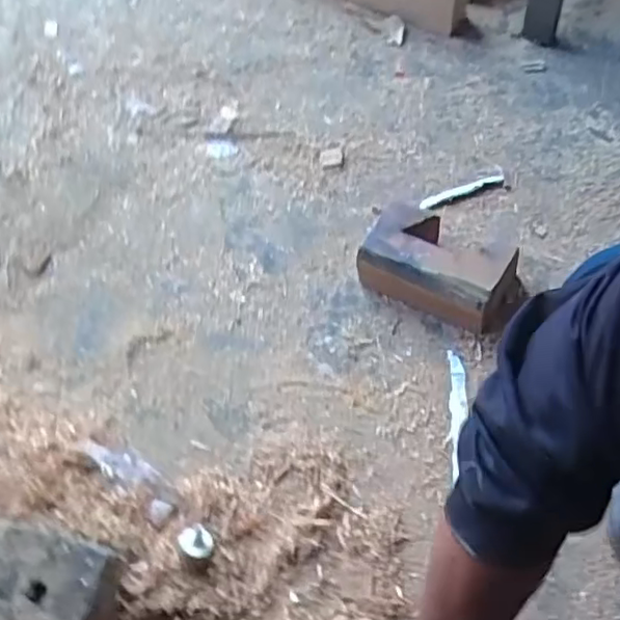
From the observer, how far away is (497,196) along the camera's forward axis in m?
0.92

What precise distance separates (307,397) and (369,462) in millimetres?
112

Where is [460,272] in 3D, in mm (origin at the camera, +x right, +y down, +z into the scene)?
(182, -44, 778)

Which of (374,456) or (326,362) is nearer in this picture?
(374,456)

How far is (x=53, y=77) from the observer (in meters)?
1.18

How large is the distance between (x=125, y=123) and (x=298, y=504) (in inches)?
28.05

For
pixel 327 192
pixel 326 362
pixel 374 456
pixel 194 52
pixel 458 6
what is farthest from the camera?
pixel 194 52

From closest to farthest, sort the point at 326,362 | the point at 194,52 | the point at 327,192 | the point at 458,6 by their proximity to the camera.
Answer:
the point at 326,362, the point at 327,192, the point at 458,6, the point at 194,52

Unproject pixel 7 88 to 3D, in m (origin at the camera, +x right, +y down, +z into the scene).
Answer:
(-0.516, -0.378, 1.197)

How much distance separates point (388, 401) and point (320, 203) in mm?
341

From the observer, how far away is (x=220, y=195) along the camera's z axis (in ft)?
3.27

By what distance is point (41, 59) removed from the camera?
4.046 feet

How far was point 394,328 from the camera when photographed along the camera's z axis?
820 millimetres

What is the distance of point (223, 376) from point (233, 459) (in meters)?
0.11

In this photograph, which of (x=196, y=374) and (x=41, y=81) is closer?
(x=196, y=374)

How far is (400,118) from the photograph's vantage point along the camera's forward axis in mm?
1021

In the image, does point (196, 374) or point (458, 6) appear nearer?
point (196, 374)

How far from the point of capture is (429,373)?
0.78 meters

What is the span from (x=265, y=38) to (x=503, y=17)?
41.0 cm

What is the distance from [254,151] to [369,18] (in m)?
0.34

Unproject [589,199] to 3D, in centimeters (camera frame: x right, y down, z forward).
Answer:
(38.8, -15.2, 88.9)

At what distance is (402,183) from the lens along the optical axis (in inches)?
37.35

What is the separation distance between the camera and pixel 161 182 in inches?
40.87
